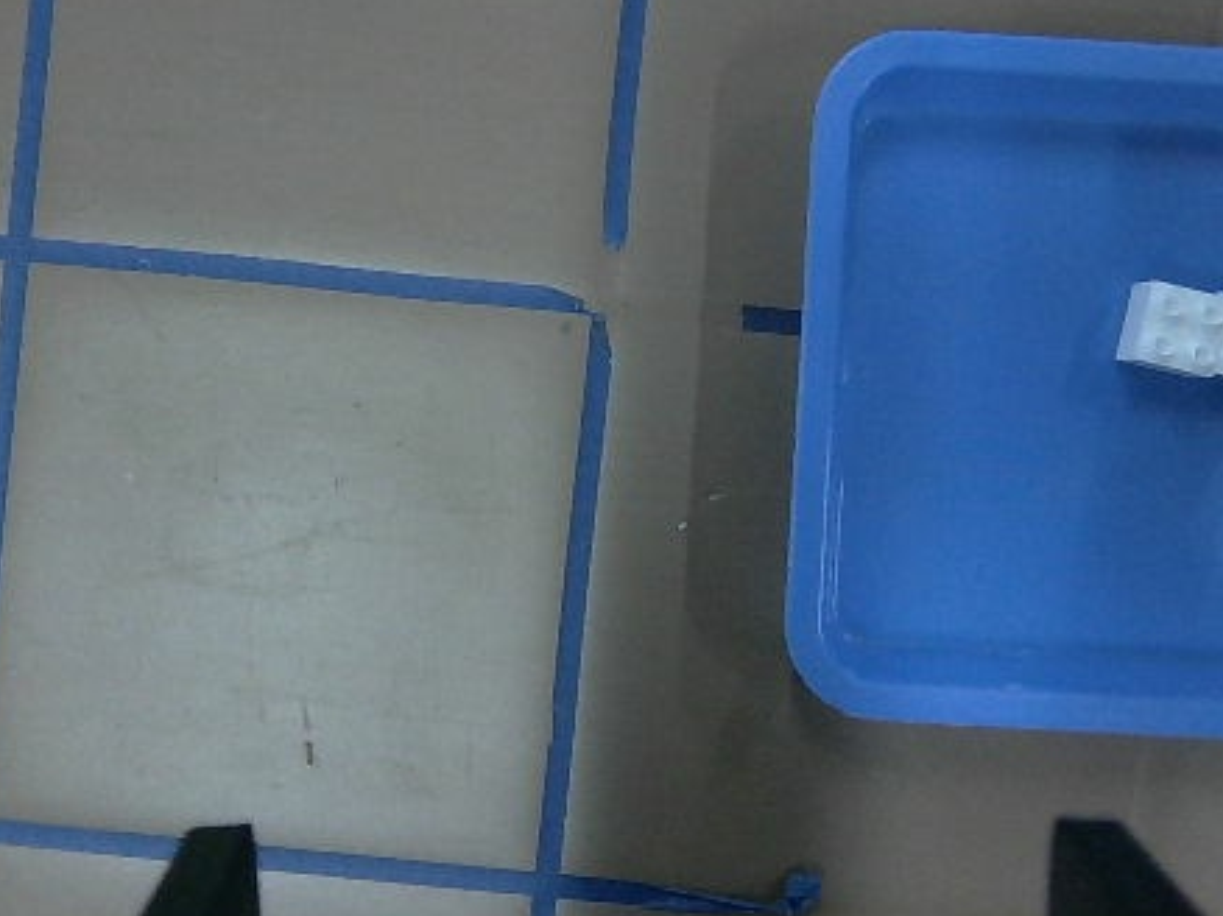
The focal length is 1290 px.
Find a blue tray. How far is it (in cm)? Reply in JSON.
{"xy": [1045, 534], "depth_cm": 52.5}
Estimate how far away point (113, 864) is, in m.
0.527
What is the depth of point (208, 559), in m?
0.526
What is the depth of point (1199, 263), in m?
0.524
